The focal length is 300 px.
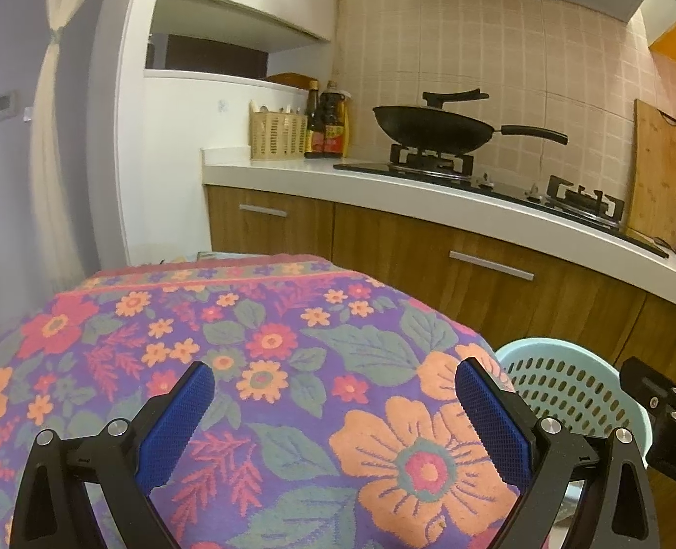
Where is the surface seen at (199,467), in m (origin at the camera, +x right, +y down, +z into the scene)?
(-0.085, 0.117, 0.142)

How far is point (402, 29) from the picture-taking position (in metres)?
0.81

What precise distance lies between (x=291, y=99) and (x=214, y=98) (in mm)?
317

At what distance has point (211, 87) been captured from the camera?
0.62m

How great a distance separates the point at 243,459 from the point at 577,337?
0.52 metres

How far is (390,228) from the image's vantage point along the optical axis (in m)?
0.51

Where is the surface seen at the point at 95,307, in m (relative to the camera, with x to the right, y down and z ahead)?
(-0.298, 0.039, 0.281)

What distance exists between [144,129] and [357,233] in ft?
1.73

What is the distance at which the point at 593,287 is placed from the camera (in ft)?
1.14

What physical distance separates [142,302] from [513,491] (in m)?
0.40

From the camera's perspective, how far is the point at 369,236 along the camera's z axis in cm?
53.8

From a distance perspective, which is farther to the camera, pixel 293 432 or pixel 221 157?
pixel 221 157

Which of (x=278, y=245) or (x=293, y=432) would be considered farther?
(x=278, y=245)

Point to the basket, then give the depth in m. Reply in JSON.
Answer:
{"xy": [566, 386], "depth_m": 0.349}

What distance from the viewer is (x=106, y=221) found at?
60.3 centimetres

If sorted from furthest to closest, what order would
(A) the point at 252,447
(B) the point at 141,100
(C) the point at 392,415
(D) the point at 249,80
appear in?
(D) the point at 249,80
(B) the point at 141,100
(C) the point at 392,415
(A) the point at 252,447

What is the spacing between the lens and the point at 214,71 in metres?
0.91

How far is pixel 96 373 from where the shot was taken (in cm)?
19.3

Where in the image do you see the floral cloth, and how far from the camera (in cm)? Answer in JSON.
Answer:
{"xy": [262, 347], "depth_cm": 25.2}
